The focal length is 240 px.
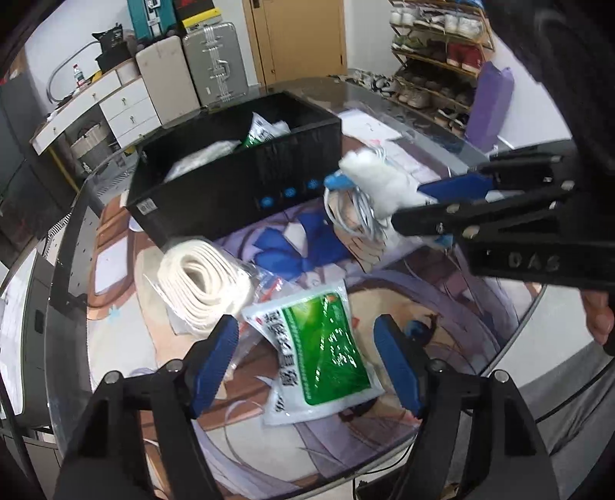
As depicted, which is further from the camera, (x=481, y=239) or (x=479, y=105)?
(x=479, y=105)

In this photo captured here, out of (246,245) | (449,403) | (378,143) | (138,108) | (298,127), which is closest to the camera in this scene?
(449,403)

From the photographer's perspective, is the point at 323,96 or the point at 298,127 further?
the point at 323,96

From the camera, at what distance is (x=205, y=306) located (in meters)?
0.147

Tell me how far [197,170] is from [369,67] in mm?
2384

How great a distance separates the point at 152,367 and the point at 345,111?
422 mm

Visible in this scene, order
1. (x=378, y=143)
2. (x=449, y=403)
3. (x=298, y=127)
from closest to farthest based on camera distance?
(x=449, y=403) → (x=298, y=127) → (x=378, y=143)

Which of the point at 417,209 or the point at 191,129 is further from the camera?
the point at 191,129

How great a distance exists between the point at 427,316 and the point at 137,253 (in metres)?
0.271

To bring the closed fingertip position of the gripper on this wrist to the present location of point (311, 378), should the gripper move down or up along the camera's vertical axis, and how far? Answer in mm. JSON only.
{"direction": "down", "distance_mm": 35}

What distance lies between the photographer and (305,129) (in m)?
0.157

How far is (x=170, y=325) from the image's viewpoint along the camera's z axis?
0.513ft

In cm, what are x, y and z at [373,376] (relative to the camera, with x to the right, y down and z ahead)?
(3.9, 7.1, 12.2)

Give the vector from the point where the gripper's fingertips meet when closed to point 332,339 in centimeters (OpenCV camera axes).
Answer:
(1.6, 1.5, 0.3)

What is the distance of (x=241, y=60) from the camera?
1.108 m

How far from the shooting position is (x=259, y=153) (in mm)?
156

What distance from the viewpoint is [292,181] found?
0.620ft

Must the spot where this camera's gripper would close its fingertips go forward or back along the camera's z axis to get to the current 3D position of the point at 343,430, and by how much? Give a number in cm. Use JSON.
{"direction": "back", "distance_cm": 2.0}

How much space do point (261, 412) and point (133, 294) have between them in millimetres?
155

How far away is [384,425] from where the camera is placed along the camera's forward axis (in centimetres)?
10.9

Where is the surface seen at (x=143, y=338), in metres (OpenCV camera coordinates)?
(-0.133, 0.068, 0.150)

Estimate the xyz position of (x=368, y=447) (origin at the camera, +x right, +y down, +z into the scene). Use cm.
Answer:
(3.7, 11.4, 10.2)

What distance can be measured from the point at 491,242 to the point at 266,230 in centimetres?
17.1

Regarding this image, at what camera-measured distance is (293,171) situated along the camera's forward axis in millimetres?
182

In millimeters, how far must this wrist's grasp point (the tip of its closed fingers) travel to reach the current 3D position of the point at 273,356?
38

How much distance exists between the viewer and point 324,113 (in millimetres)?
174

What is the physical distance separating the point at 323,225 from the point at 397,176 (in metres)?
0.080
